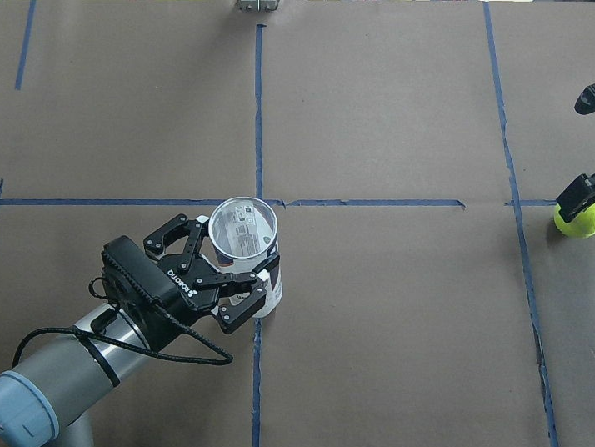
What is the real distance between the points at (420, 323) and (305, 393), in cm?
19.2
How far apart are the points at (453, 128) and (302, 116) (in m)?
0.24
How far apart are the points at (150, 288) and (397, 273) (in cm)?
44.5
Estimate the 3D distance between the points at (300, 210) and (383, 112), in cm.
23.0
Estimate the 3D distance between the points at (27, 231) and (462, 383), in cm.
66.8
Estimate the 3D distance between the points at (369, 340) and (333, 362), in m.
0.06
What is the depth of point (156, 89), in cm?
97.2
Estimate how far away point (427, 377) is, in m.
0.80
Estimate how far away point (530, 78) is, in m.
0.98
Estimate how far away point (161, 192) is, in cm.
90.1
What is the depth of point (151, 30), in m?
1.02
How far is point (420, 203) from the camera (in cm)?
89.8
